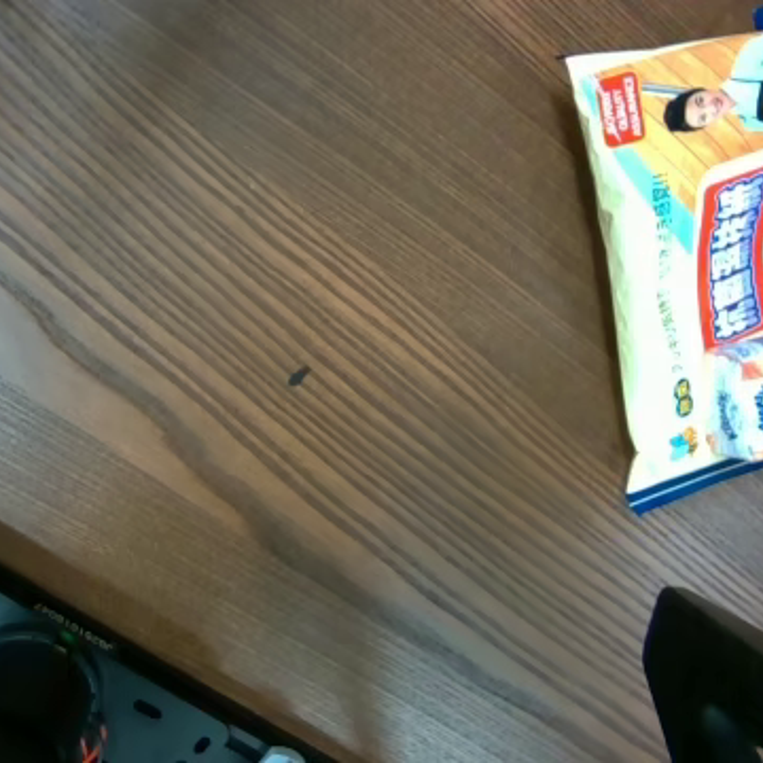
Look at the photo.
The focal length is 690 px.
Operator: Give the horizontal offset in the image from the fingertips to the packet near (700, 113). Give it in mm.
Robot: 167 millimetres right
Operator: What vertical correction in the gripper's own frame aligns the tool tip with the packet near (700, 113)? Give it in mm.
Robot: 48 millimetres up
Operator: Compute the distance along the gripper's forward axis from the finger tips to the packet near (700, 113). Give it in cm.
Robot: 24 centimetres
